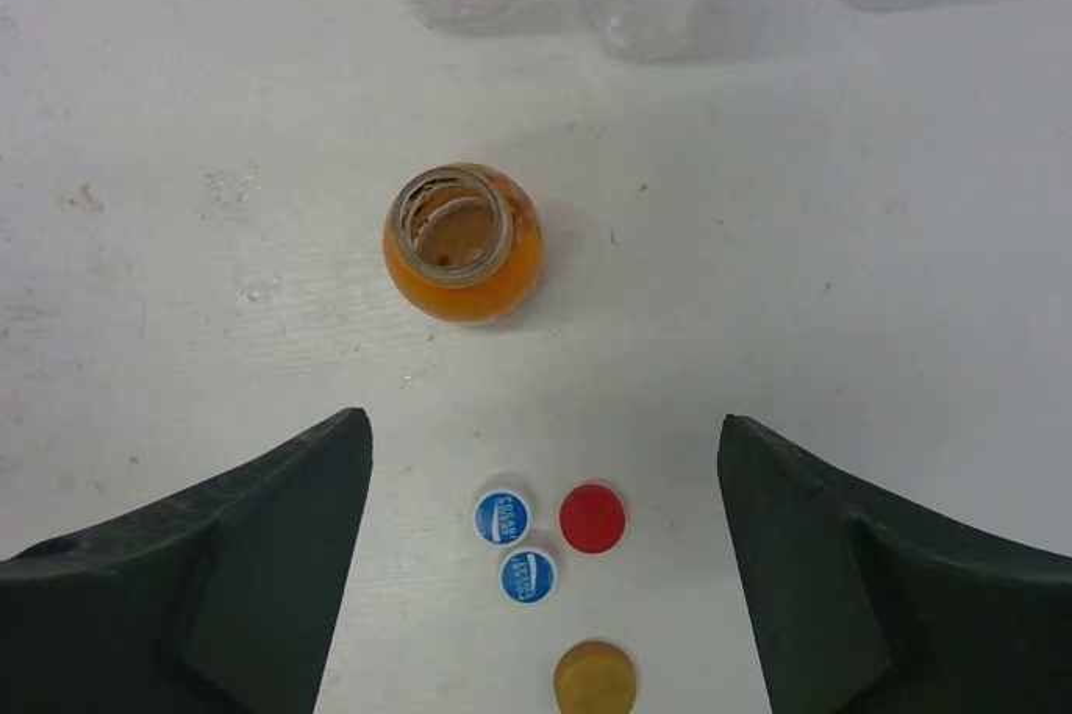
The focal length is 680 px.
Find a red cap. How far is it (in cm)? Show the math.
Position in the image: (591, 506)
Edge pixels: (593, 485), (593, 553)
Apparent size = 553 − 485 = 68 px
Physical size ≈ 3.3 cm
Depth = focal length × physical size ÷ apparent size = 680 × 3.3 ÷ 68 = 33.0 cm
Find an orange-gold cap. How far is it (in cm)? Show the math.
Position in the image: (596, 671)
Edge pixels: (553, 677), (635, 677)
Apparent size = 635 − 553 = 82 px
Physical size ≈ 4.0 cm
Depth = focal length × physical size ÷ apparent size = 680 × 4.0 ÷ 82 = 33.2 cm
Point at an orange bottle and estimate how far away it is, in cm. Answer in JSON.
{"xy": [461, 241], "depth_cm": 22.7}
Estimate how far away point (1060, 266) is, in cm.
35.1
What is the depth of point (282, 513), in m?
0.099
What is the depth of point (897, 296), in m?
0.346
